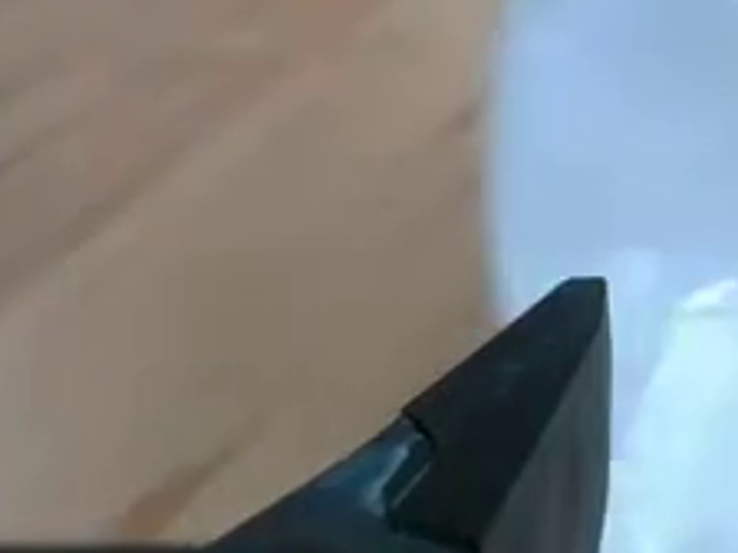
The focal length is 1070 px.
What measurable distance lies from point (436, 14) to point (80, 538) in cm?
14.0

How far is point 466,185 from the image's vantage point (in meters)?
0.236

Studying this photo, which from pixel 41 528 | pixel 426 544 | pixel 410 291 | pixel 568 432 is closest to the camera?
pixel 426 544

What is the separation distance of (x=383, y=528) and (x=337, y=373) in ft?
0.464

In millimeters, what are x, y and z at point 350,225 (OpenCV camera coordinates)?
(-3, -10, 220)

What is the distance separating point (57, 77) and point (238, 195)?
38mm

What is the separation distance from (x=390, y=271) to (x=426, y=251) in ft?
0.034

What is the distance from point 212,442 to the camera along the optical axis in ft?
0.624

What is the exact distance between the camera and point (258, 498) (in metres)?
0.189

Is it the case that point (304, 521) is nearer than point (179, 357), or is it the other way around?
point (304, 521)

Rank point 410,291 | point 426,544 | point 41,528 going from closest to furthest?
point 426,544
point 41,528
point 410,291

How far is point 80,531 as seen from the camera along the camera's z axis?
17.7cm

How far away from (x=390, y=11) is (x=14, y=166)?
9.1 centimetres

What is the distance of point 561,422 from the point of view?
0.258 feet

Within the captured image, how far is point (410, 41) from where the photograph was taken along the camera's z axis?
24.9 centimetres

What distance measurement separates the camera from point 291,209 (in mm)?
216

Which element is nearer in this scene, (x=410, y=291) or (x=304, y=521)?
(x=304, y=521)

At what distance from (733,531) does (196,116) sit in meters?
0.135

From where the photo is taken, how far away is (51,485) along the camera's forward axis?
0.179 m

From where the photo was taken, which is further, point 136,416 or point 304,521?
point 136,416

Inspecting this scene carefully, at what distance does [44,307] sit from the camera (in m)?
0.191

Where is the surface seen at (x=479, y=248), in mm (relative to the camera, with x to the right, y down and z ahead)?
(24, -6, 230)

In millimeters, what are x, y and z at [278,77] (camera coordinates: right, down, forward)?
(-18, -41, 229)
